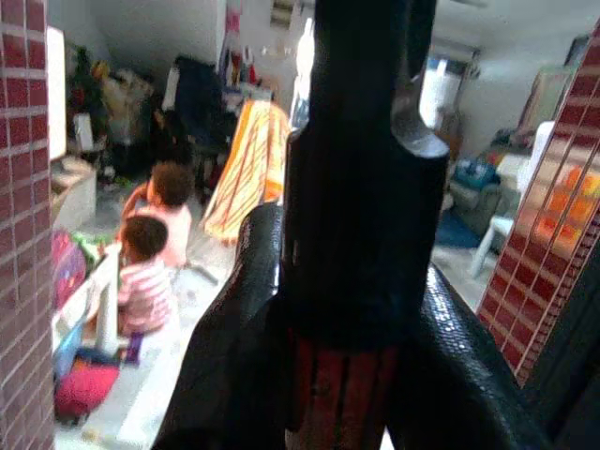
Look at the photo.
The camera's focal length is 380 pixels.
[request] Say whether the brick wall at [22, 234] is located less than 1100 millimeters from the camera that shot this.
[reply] Yes
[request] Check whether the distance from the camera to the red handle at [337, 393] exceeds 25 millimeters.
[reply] Yes
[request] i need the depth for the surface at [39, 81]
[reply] 522 millimeters
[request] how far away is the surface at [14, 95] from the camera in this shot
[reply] 473 millimeters
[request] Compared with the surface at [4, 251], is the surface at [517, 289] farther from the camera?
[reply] Yes
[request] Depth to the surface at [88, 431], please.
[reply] 984 millimeters
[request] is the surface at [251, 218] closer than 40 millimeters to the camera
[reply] No
